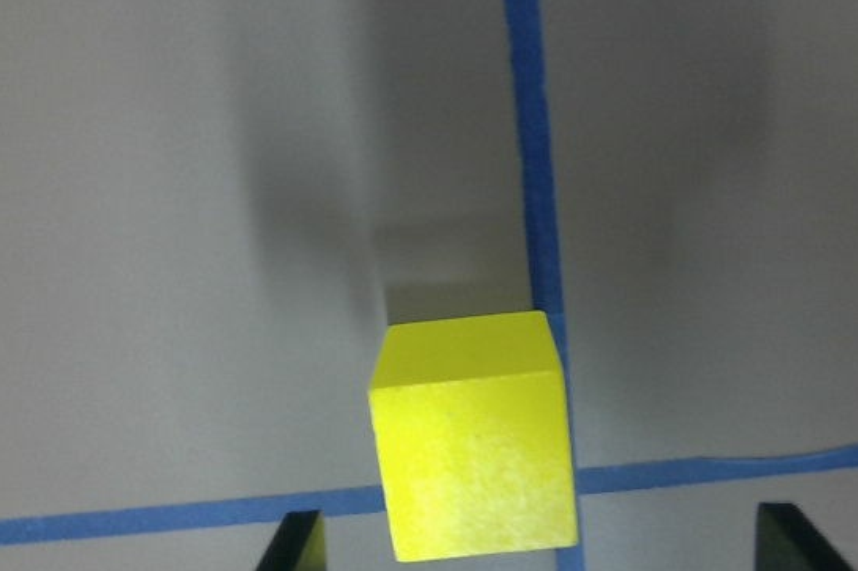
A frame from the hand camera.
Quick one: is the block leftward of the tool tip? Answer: Yes.
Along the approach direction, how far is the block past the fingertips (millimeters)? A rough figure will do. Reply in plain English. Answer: 26 millimetres more.
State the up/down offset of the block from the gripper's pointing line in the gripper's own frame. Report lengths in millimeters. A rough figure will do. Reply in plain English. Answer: Should be 23 millimetres up.
